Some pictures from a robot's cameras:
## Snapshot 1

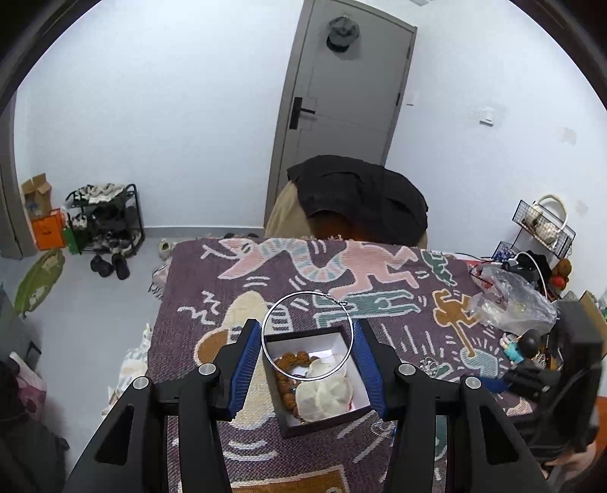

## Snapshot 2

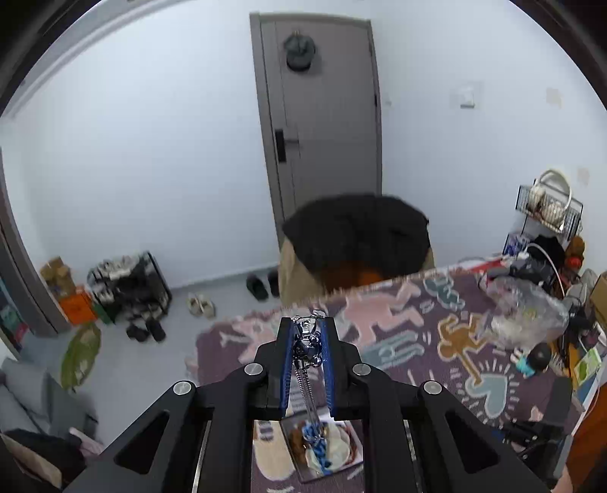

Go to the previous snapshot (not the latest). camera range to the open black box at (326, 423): 19.8 centimeters.
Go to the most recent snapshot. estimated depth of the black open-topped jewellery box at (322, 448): 26.0 centimeters.
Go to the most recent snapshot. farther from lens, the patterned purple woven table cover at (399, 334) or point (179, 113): Point (179, 113).
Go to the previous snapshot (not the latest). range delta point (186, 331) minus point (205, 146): -102.5 centimeters.
